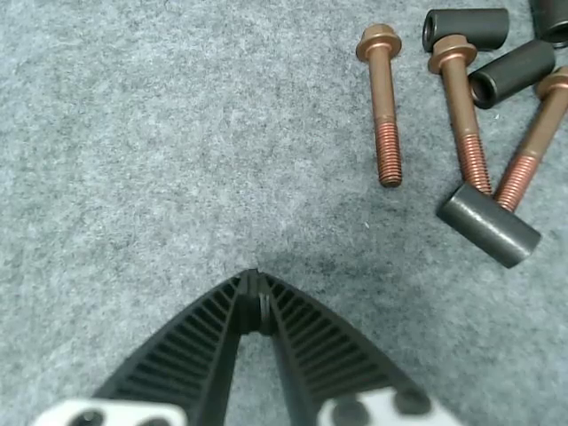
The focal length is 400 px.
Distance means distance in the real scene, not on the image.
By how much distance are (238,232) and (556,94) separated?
0.493ft

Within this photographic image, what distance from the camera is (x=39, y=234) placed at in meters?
0.171

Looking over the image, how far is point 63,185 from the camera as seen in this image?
17.8 centimetres

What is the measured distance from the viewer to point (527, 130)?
0.596ft

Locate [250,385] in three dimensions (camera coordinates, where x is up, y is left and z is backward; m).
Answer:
(-0.064, 0.012, -0.149)

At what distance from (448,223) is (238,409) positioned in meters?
0.108

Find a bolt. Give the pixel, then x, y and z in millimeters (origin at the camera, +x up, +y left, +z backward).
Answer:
[380, 106], at (47, -43, -176)

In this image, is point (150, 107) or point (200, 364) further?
point (150, 107)

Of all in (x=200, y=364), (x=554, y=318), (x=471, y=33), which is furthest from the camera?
(x=471, y=33)

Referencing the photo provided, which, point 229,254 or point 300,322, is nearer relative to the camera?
point 300,322

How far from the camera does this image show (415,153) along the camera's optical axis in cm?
17.9

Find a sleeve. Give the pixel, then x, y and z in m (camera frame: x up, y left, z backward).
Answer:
[487,224], at (-0.004, -0.078, -0.152)

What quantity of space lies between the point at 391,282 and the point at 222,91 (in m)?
0.117

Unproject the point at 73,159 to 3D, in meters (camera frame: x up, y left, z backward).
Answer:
(0.024, 0.095, -0.182)

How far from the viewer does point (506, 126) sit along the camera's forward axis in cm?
18.3

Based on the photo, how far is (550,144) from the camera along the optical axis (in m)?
0.179

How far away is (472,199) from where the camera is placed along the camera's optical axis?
0.155m

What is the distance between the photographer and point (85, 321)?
15.8 centimetres

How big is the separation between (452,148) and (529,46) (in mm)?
56
